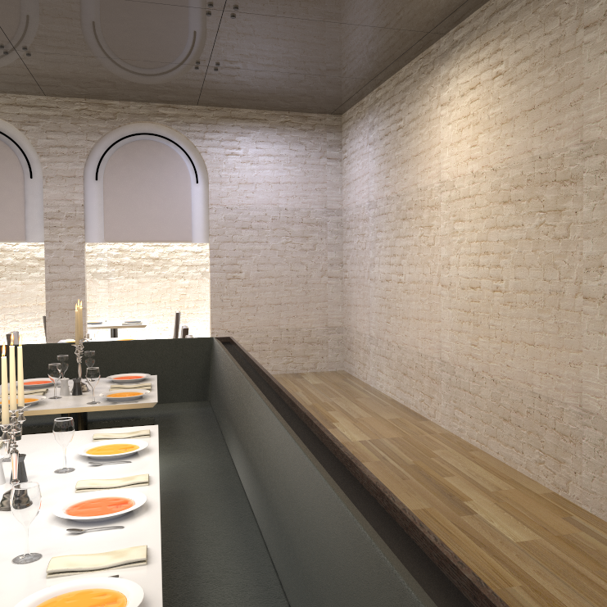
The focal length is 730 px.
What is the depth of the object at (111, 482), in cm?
299.0
